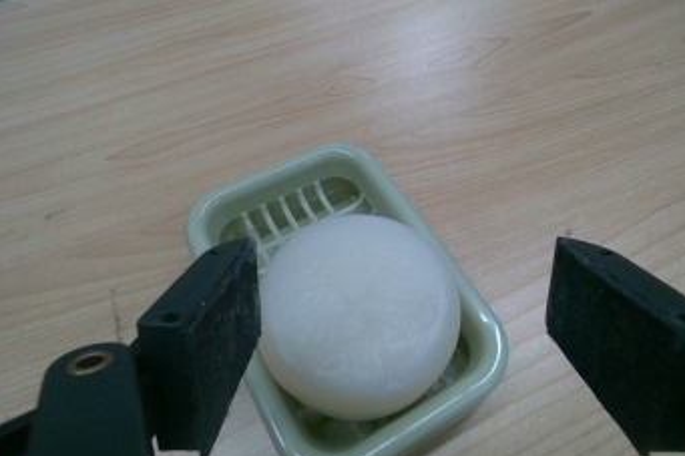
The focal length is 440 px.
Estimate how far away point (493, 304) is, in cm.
18.9
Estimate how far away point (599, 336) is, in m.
0.081
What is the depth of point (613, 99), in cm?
25.6
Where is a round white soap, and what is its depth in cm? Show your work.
Pixel: (358, 290)
Edge pixels: (359, 215), (359, 418)
Apparent size = 418 - 215 = 203 px
Real size ≈ 6.4 cm
Depth = focal length × real size / apparent size = 440 × 6.4 / 203 = 13.9 cm
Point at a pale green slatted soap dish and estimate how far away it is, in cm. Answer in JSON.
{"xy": [330, 183], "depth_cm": 19.7}
